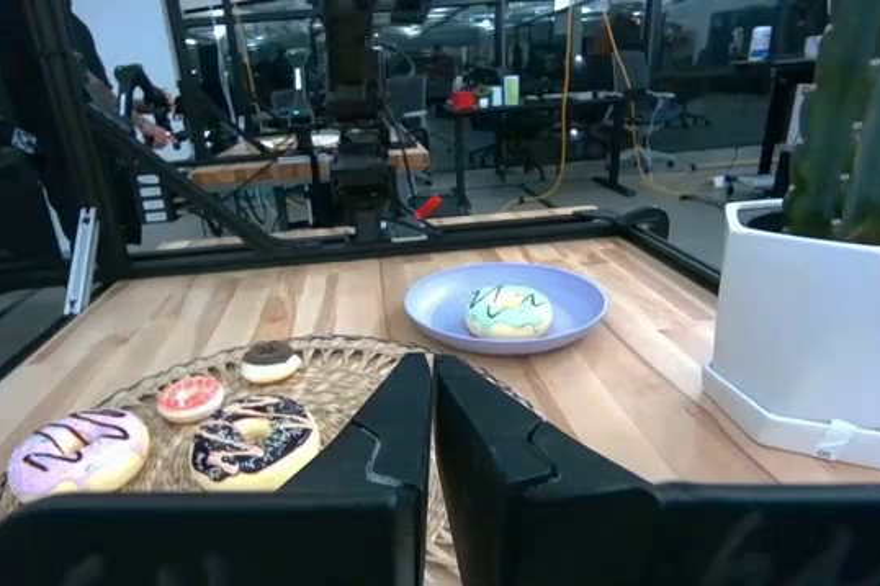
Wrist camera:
After a 890 millimeters push forward along its pointing axis, is the end effector still shy of the green-iced donut at pixel <509, 308>? Return a boolean.
false
Advance the TCP 700 millimeters along its approach direction: would it remain short of the brown-iced sprinkled donut at pixel <269, 360>? Return a boolean.
false
Compute the lateral displacement of the brown-iced sprinkled donut at pixel <269, 360> from the center of the fingertips. Report lengths in mm. A rough figure will do.
left: 111 millimeters
Quick one: lateral offset from the jaws to the green-iced donut at pixel <509, 308>, in mm? A rough figure will do.
right: 101 millimeters
